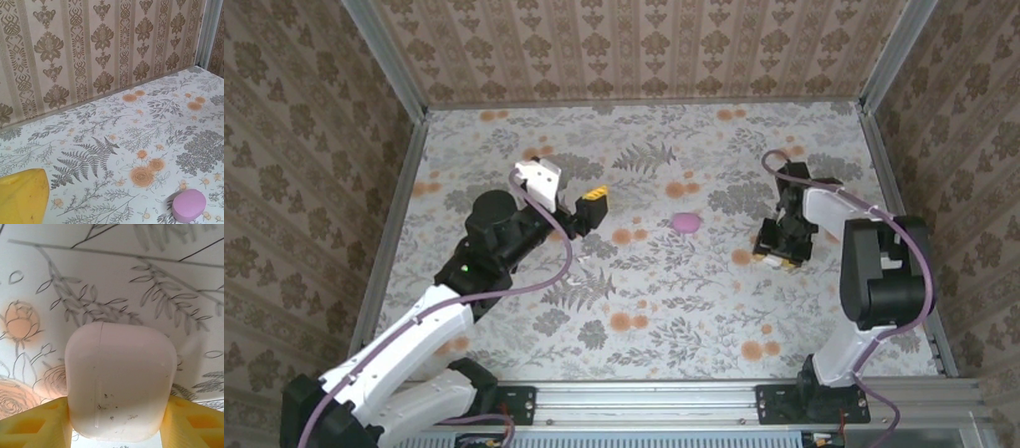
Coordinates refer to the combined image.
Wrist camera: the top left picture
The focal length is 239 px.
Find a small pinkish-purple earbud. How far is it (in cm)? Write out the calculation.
Pixel: (188, 206)
Edges: (174, 217), (202, 193)
Apparent size = sqrt((202 - 174)^2 + (217 - 193)^2) = 37 px
True size ≈ 6.1 cm
Distance = focal length * true size / apparent size = 239 * 6.1 / 37 = 39.4 cm
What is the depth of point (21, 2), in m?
0.474
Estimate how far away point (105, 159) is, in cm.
48.1
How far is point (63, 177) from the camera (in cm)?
43.6
